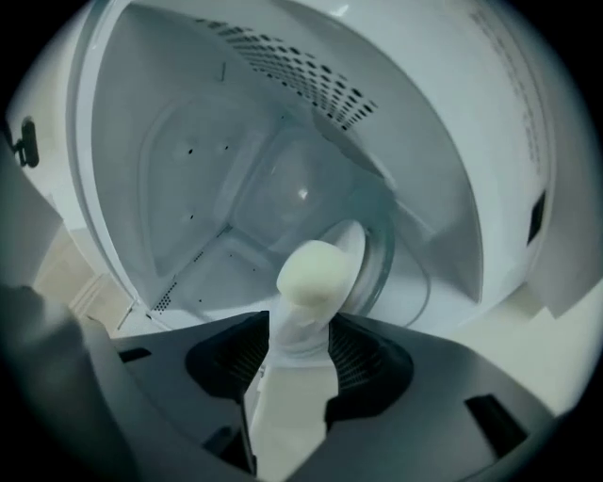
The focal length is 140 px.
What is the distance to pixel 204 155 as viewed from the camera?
0.127m

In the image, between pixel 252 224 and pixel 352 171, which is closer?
pixel 352 171

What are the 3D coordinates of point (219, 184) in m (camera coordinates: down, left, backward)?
(-0.087, 0.130, -0.197)

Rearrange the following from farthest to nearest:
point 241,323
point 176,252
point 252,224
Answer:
point 252,224, point 176,252, point 241,323

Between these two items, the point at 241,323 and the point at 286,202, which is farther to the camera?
the point at 286,202

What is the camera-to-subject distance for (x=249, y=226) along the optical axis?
0.335 metres

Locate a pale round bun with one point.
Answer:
(316,274)

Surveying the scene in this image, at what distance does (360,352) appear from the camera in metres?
0.061

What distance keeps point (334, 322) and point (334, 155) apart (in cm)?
25.0

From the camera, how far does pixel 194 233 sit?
201 mm

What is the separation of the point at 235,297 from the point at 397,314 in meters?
0.261

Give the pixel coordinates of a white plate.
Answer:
(356, 244)

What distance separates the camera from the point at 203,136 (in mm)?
105

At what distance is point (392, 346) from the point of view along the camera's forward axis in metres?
0.047

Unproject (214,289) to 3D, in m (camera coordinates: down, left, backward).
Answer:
(0.089, 0.159, -0.227)

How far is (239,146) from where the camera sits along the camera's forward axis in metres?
0.172

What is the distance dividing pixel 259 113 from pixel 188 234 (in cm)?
20.2

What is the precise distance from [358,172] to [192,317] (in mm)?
361

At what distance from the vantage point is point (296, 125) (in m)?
0.192
